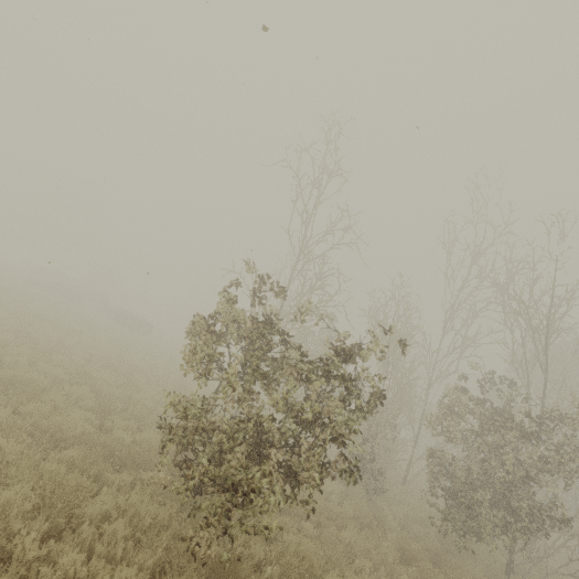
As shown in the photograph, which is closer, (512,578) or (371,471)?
(512,578)

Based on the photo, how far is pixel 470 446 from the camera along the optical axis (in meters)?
12.4

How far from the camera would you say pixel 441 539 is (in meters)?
11.7

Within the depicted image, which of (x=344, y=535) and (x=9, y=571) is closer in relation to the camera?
(x=9, y=571)

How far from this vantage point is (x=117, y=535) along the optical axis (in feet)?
17.9

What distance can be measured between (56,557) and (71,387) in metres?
5.91

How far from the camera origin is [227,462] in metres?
5.58

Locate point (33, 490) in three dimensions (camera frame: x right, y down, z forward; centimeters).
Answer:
(-394, 308, 576)

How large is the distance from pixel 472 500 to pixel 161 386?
1240 centimetres

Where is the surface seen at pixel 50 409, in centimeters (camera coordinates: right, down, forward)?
(-550, 275, 845)

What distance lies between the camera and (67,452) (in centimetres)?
708

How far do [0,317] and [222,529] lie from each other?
1495 cm

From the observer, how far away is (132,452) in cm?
823

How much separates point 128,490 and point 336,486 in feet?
24.9

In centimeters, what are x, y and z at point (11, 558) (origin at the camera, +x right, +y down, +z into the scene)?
(-353, 341, 481)

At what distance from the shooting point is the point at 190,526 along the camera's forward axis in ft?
20.8

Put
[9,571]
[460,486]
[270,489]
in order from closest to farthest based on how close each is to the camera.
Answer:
[9,571]
[270,489]
[460,486]

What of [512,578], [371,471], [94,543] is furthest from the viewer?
[371,471]

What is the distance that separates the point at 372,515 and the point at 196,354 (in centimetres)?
864

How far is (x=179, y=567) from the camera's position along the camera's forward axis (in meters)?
5.43

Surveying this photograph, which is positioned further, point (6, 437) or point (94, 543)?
point (6, 437)
